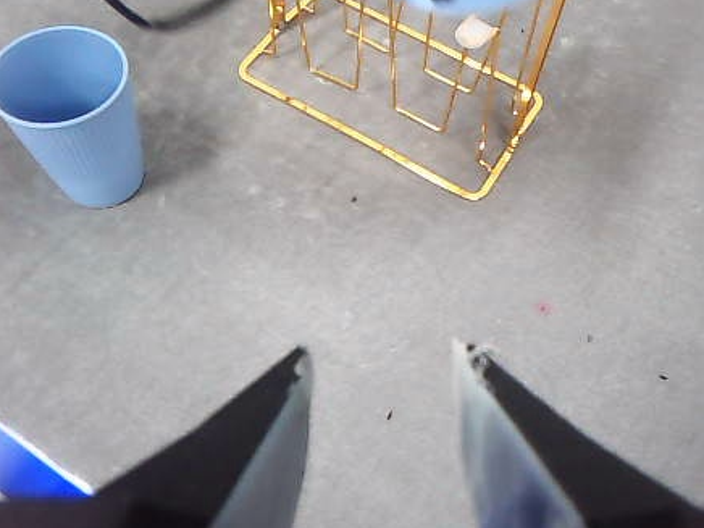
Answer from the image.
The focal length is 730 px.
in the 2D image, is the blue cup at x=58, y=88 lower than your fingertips no
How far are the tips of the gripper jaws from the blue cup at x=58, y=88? around 44.0 cm
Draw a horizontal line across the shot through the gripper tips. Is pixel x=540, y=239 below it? no
